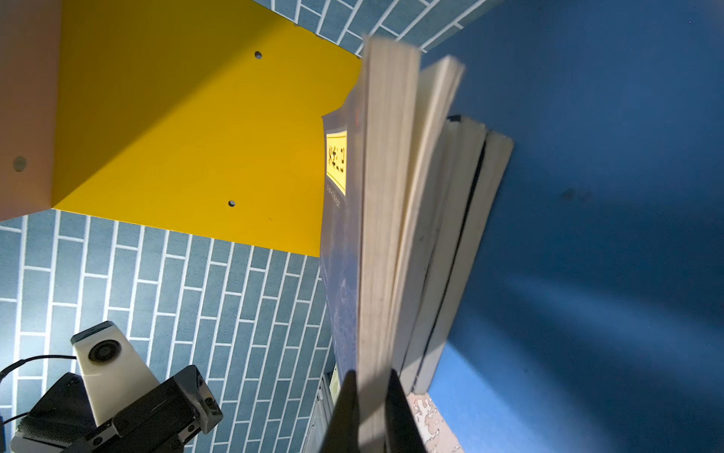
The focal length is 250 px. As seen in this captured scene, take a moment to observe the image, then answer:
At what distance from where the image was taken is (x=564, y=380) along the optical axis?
8.5 cm

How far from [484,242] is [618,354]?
6.0 centimetres

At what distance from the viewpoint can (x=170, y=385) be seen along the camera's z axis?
243 mm

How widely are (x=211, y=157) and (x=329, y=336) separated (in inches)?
22.69

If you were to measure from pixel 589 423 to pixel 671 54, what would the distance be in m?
0.105

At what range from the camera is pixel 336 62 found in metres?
0.250

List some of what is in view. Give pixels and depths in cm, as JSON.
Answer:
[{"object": "blue board", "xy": [587, 235], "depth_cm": 8.6}]

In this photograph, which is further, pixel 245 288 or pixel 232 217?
pixel 245 288

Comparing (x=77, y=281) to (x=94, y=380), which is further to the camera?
(x=77, y=281)

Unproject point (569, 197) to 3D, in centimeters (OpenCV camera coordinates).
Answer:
(7.3, -1.3, 9.3)

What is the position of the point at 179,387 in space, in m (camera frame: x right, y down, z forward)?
(-0.182, 0.135, 0.246)

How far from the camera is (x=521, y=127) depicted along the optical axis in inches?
4.56

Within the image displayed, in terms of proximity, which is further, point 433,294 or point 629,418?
point 433,294

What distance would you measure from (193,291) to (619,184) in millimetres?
682

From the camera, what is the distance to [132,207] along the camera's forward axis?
0.225 metres

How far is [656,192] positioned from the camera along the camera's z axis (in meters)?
0.072

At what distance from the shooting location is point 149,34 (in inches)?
7.93

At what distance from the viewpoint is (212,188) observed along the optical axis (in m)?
0.242
